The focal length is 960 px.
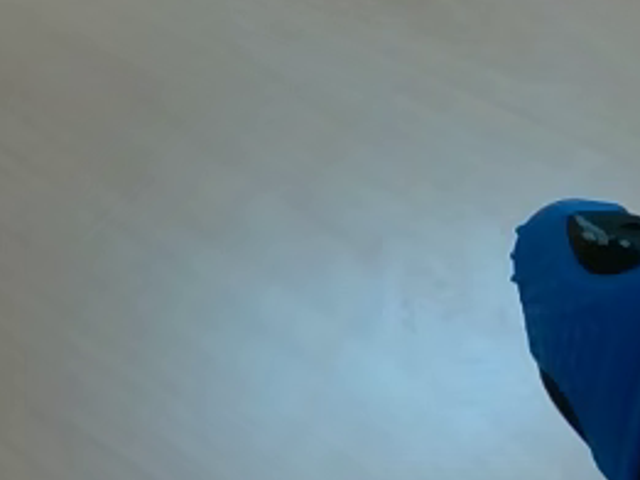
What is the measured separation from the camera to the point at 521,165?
385 mm

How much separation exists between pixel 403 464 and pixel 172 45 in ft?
0.576

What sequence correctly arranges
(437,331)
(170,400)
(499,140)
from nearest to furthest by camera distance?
(170,400), (437,331), (499,140)

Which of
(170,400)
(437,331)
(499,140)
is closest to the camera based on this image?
(170,400)

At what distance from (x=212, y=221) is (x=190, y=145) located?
0.031m

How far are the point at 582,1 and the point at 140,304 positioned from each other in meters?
0.241

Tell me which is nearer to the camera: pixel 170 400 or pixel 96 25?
pixel 170 400

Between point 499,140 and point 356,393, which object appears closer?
point 356,393

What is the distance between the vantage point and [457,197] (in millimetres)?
372

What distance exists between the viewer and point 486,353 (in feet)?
1.150

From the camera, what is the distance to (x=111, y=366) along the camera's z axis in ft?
1.023

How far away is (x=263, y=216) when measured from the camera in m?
0.346

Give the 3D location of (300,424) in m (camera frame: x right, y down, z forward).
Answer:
(-0.007, 0.061, 0.322)

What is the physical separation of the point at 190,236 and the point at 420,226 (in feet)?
0.285

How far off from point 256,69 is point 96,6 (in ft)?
0.216

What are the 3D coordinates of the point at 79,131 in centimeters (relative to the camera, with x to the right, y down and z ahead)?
(-8.7, -3.9, 33.9)

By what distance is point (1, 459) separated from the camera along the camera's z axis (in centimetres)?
29.1

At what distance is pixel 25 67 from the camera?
13.50 inches

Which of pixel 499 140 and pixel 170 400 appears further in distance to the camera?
pixel 499 140

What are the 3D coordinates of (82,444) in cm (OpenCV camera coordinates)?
(-7.5, 6.5, 30.0)

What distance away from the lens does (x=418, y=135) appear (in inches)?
14.86

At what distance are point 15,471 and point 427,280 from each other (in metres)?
0.158

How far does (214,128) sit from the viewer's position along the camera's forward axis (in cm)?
35.5
